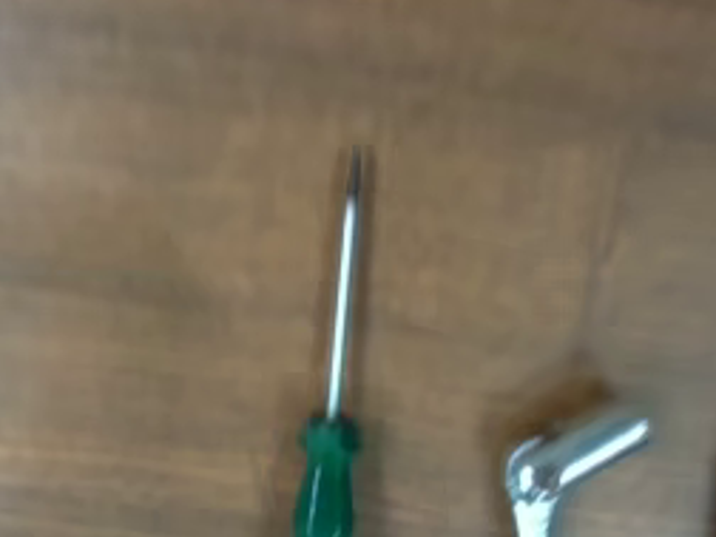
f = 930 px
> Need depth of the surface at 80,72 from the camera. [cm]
Its depth is about 21.8 centimetres.
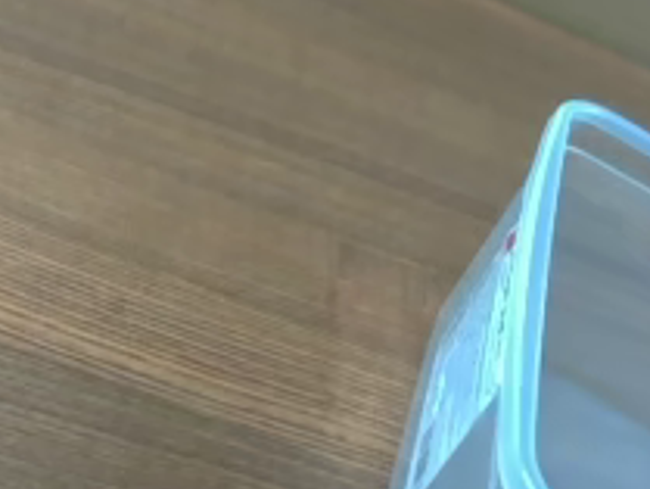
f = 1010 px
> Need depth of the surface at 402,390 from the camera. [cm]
Its depth is about 35.8 centimetres.
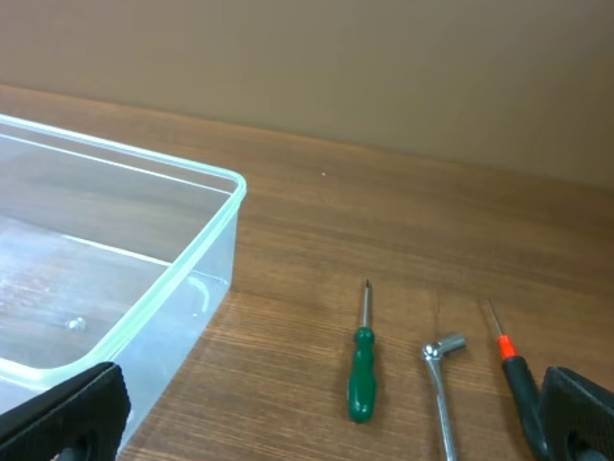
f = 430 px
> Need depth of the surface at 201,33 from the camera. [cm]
Its depth is about 57.4 centimetres.
